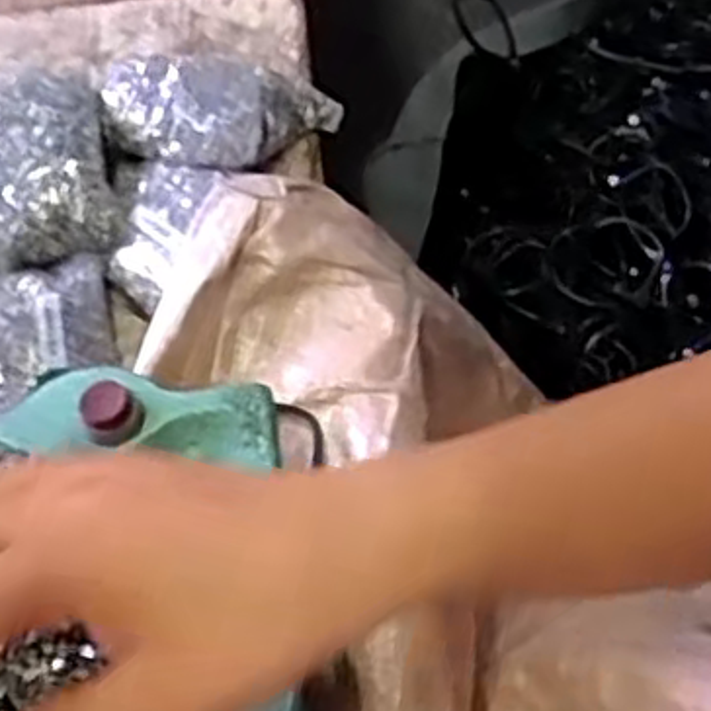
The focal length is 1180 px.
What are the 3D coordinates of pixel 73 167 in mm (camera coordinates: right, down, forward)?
(-157, -105, 661)

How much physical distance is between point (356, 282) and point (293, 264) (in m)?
0.03

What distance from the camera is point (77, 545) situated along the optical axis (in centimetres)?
32.4

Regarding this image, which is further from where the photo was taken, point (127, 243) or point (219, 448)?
point (127, 243)

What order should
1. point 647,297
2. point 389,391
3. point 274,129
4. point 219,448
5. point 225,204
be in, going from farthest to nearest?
point 647,297 → point 274,129 → point 225,204 → point 389,391 → point 219,448

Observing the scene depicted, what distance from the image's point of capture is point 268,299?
23.75 inches

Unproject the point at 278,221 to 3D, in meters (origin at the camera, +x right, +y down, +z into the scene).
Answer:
(-0.040, -0.069, 0.608)

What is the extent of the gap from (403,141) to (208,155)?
427mm

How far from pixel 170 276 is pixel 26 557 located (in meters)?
0.31

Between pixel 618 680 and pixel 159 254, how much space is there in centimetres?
32.1

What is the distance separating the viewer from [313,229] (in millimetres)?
614

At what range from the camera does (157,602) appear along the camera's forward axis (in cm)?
32.1

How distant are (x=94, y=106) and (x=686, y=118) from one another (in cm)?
54.6

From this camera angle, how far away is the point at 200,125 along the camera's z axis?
0.68 meters

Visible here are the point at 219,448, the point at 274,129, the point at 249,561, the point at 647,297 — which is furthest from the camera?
the point at 647,297

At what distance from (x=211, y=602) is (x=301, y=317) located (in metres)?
0.29

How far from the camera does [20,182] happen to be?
0.65 meters

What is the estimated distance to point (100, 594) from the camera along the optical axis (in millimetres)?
322

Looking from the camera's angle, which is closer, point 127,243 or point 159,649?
point 159,649

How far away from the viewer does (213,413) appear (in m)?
0.49

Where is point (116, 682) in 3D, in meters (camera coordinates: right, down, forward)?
(-0.063, 0.086, 0.320)

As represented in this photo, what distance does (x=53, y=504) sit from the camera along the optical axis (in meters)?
0.33
